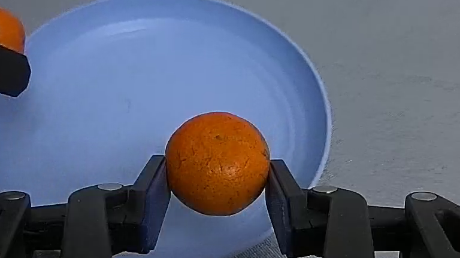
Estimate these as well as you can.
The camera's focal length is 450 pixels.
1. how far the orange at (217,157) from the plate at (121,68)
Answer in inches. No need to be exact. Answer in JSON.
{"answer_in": 7}
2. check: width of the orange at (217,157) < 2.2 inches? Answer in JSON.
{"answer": true}
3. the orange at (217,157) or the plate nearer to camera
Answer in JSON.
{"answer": "orange"}
